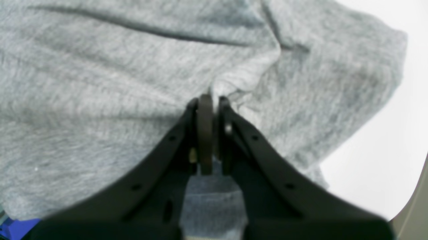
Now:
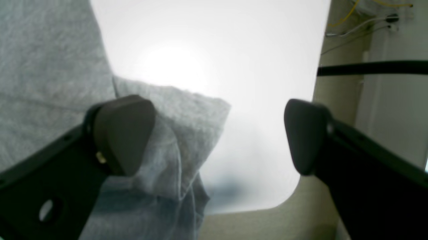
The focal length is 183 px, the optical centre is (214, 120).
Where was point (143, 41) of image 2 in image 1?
out of view
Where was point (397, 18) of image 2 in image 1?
out of view
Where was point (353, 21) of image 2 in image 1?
out of view
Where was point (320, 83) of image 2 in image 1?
hidden
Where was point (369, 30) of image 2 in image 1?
out of view
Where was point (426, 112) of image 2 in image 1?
out of view
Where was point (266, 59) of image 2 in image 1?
out of view
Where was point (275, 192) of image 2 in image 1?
[398, 204]
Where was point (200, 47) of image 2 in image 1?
out of view
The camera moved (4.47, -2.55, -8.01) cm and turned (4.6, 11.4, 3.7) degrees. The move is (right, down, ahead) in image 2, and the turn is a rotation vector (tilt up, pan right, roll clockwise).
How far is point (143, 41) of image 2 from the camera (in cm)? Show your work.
In image 1: out of view, so can't triangulate
Depth by eye ≈ 17.6 cm
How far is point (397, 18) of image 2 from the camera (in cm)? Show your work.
In image 1: out of view, so can't triangulate
Depth by eye ≈ 115.8 cm
